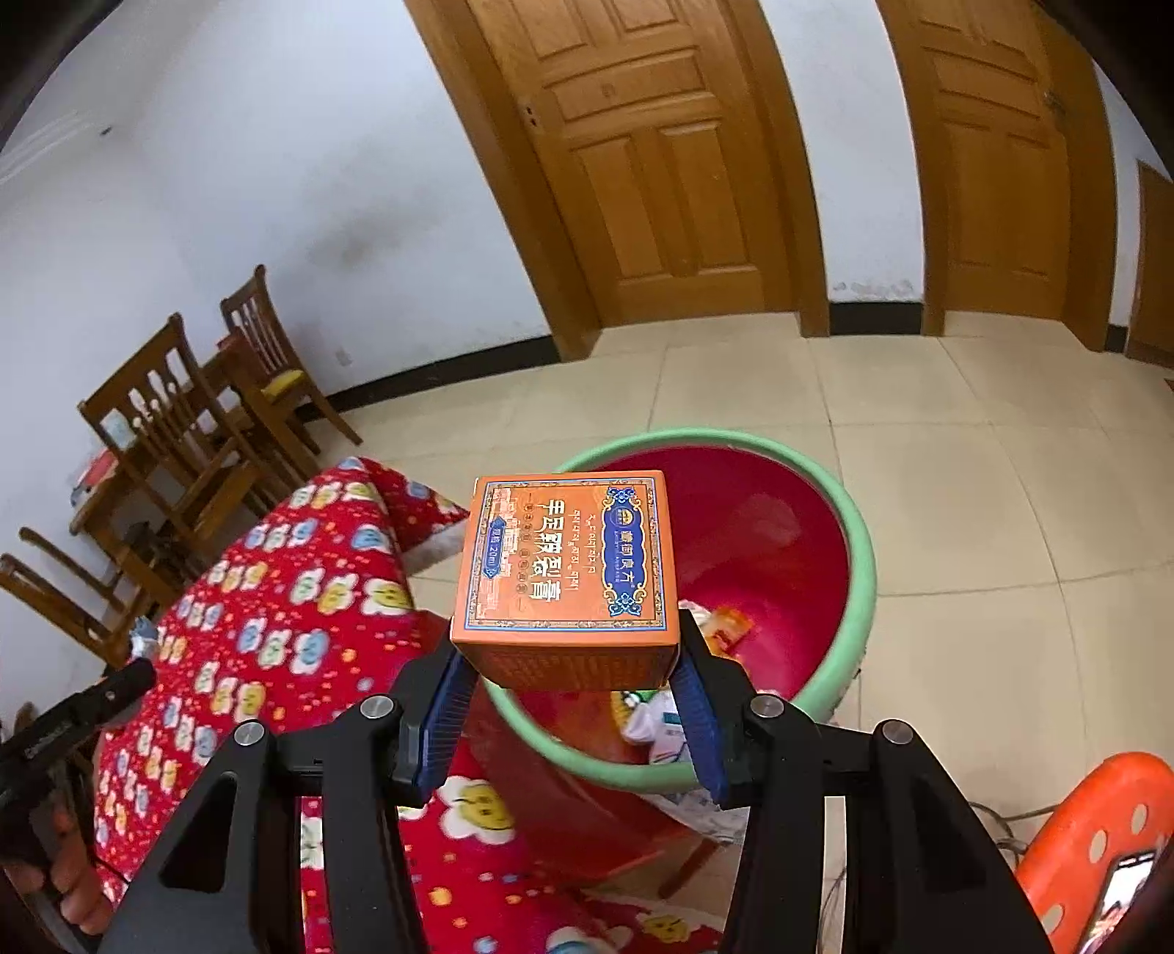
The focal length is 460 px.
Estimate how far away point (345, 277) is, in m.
1.588
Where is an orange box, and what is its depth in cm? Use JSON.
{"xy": [569, 581], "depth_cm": 9.2}
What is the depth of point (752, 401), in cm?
117.0
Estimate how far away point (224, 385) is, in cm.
109.8
